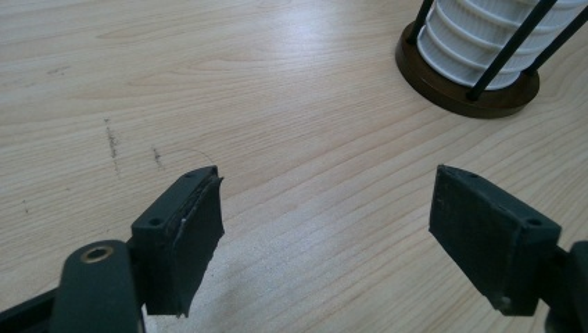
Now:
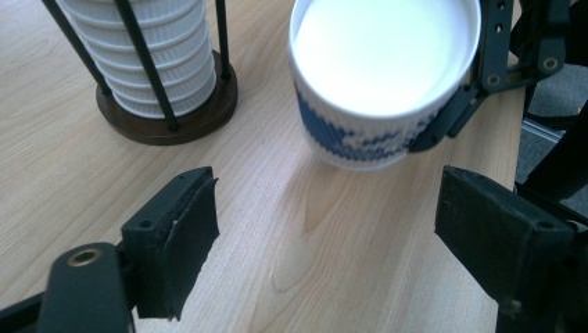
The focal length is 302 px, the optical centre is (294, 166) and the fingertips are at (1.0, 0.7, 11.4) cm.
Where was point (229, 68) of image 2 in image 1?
[536, 69]
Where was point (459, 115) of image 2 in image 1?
out of view
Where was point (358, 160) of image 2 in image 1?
out of view
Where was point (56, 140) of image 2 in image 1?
[352, 65]
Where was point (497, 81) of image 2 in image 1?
out of view
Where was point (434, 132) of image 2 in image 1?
out of view
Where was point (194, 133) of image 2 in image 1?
[485, 112]
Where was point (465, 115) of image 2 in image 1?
out of view
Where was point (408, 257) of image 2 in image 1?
out of view
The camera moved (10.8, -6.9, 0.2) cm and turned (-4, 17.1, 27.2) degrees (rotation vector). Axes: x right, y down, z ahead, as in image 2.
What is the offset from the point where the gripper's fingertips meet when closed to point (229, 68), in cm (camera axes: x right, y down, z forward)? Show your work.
Match in image 1: (536, 69)
Lens distortion: small
Corrected for the turn = (536, 69) rotated by (4, -17.1, -27.2) degrees = (358, -9)
Parallax in x = 358 − 229 = 129 px
Pixels from centre = 358 − 294 = 64 px
Depth = (focal length × move right − pixels from centre × move ahead) / parallax = (302 × 10.8 − 64 × 0.2) / 129 = (3261.6 − 12.8) / 129 = 3248.8 / 129 = 25.2 cm
Right of the camera = (x − centre x) × depth / focal length = (229 − 294) × 25.2 / 302 = -5.4 cm
Down from the camera = (y − centre y) × depth / focal length = (68 − 166) × 25.2 / 302 = -8.2 cm
From the fingertips = (right, down, depth) − fingertips = (-5.4, -8.2, 25.2) − (1.0, 0.7, 11.4) = (-6.4, -8.9, 13.8) cm
If I closed now, would that point be between the fingertips? no
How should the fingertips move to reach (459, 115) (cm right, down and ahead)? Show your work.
Match in image 1: out of view, so can't triangulate
Estimated depth ≈ 14.4 cm
Right of the camera = (x − centre x) × depth / focal length = (459 − 294) × 14.4 / 302 = 7.9 cm
Down from the camera = (y − centre y) × depth / focal length = (115 − 166) × 14.4 / 302 = -2.4 cm
From the fingertips = (right, down, depth) − fingertips = (7.9, -2.4, 14.4) − (1.0, 0.7, 11.4) = (6.9, -3.1, 3.0) cm
If I closed now, would that point be between the fingertips? no
